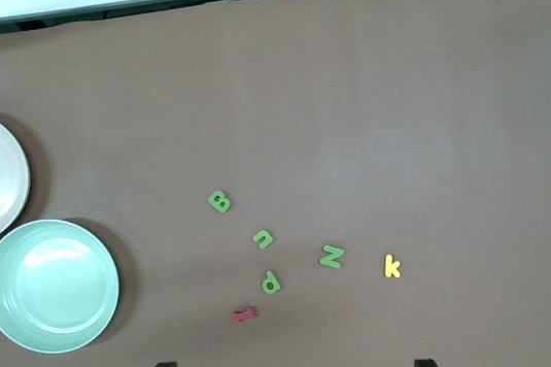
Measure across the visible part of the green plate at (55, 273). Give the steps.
Physical size ≈ 19.7 cm
Edges: (55, 220), (55, 353)
Apparent size = 353 − 220 = 133 px
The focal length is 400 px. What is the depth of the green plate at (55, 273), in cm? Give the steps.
Distance = focal length × physical size ÷ apparent size = 400 × 19.7 ÷ 133 = 59.2 cm
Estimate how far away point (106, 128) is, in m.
0.596
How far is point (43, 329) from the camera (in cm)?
59.9
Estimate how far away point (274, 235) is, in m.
0.602
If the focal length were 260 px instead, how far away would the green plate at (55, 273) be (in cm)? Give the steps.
Distance = focal length × physical size ÷ apparent size = 260 × 19.7 ÷ 133 = 38.5 cm
